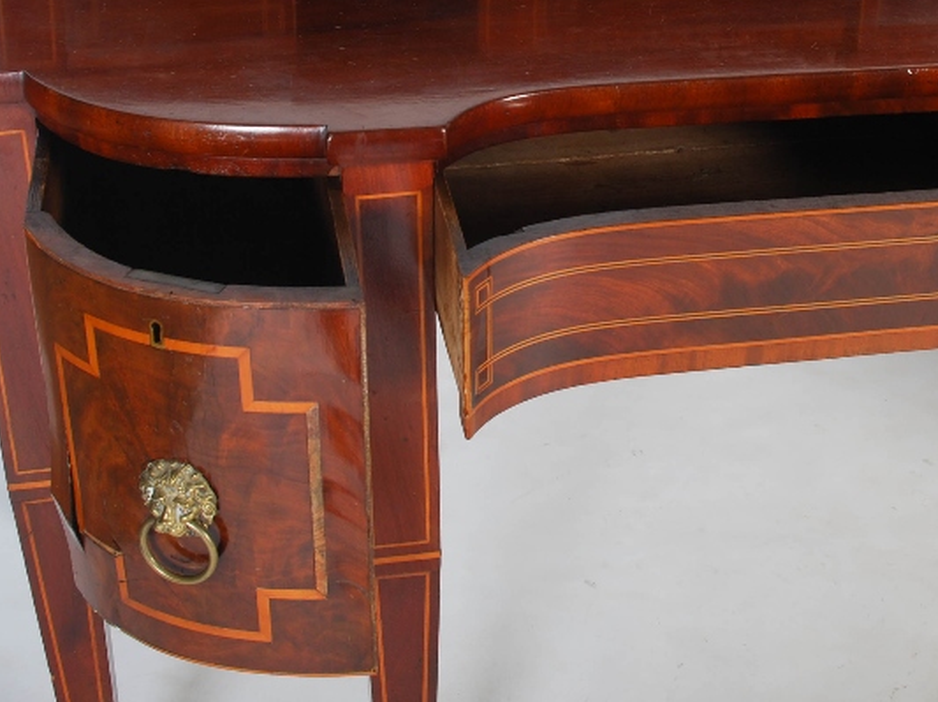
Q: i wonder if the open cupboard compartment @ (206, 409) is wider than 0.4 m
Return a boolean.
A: false
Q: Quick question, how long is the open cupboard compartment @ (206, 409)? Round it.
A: about 0.4 m
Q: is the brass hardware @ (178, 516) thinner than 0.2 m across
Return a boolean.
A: true
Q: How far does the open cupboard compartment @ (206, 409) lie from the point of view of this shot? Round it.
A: about 2.1 m
